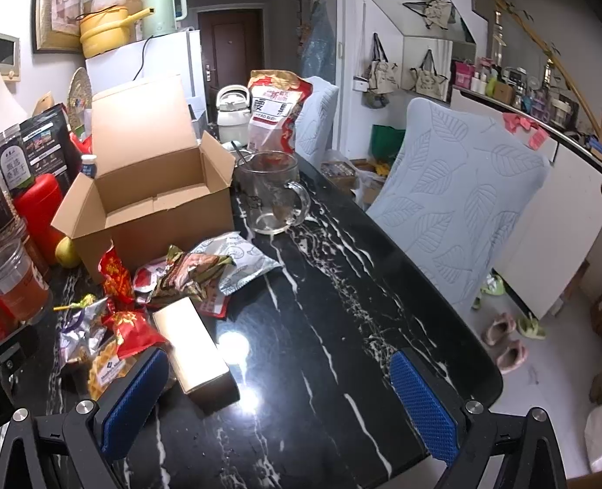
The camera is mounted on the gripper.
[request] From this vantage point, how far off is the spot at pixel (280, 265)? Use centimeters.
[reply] 35.7
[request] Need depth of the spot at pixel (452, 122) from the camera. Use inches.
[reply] 23.7
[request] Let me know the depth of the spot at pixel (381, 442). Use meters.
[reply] 0.183
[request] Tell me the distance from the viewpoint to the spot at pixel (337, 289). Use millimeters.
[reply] 328
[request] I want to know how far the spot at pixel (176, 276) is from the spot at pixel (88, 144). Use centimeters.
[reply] 45.7
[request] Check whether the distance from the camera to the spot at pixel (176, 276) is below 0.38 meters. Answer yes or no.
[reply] Yes.
